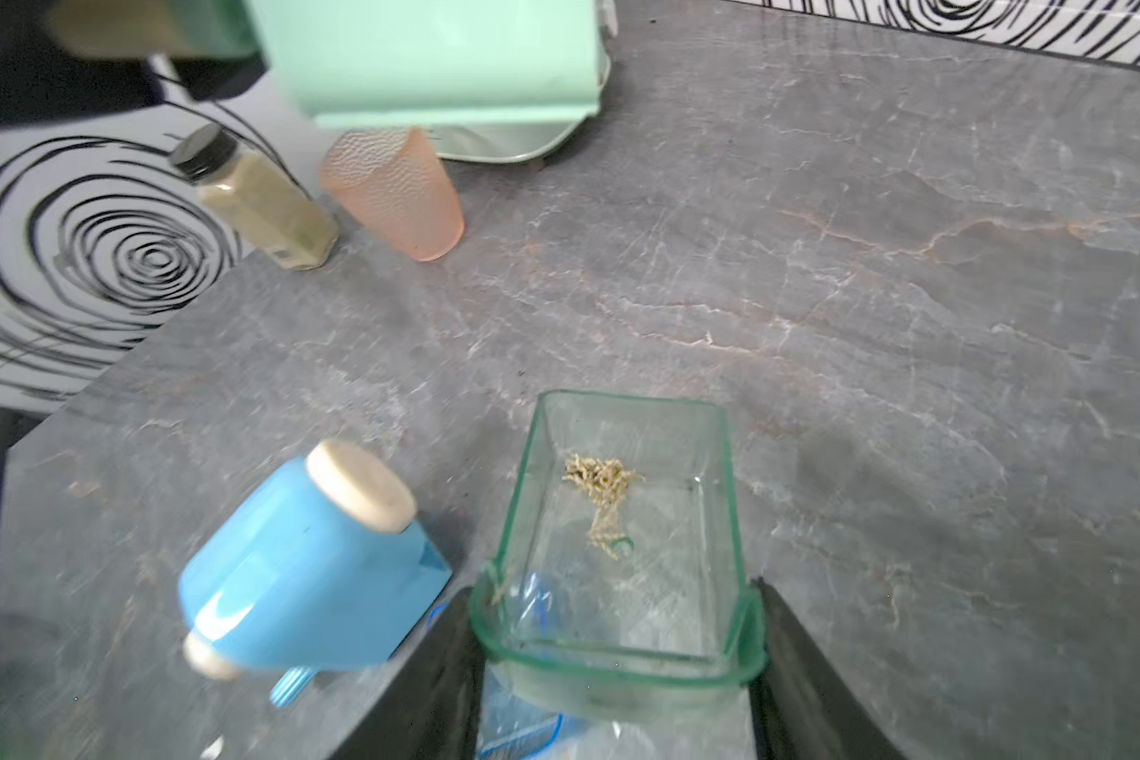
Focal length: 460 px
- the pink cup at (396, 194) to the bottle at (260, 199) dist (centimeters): 13.3
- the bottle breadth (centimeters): 5.7
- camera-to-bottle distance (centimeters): 34.6
